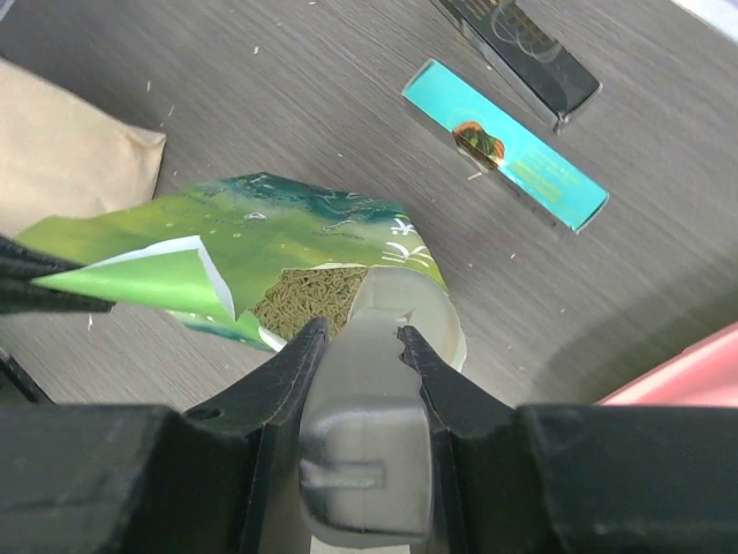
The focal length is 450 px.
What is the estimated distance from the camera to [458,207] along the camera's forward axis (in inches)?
16.66

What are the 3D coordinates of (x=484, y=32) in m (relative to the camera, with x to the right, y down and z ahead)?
(0.096, -0.204, 0.375)

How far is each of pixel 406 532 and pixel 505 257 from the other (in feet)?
1.200

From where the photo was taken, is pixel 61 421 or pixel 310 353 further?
pixel 310 353

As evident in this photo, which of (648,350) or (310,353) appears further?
(648,350)

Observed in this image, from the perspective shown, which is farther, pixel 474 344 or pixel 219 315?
pixel 474 344

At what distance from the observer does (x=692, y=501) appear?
0.100 feet

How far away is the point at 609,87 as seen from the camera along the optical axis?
1.312 feet

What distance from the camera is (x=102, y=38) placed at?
49.5cm

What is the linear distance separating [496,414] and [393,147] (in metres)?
0.388

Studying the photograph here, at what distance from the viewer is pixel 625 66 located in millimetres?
398

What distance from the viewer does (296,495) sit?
0.272ft

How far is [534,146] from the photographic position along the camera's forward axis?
0.366 m

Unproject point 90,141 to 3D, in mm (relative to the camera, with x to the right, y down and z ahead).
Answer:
(-258, -125, 412)

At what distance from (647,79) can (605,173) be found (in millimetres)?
90

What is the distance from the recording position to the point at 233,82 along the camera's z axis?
46.6 cm

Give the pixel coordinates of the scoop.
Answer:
[367, 394]

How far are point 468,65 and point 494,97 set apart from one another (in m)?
0.040
